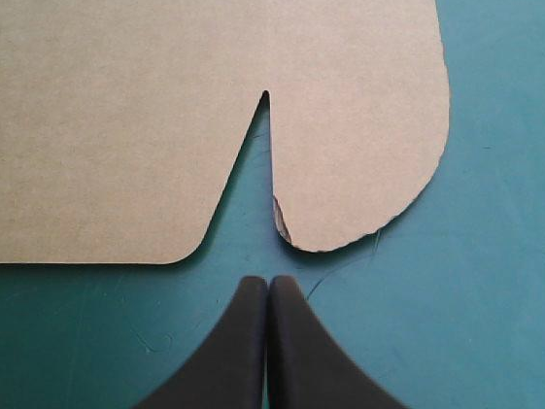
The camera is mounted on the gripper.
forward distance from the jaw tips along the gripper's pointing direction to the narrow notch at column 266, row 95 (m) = 0.155
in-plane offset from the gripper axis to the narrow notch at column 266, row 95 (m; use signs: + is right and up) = (0.001, 0.027)
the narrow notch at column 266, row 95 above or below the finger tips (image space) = above
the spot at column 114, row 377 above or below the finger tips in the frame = below
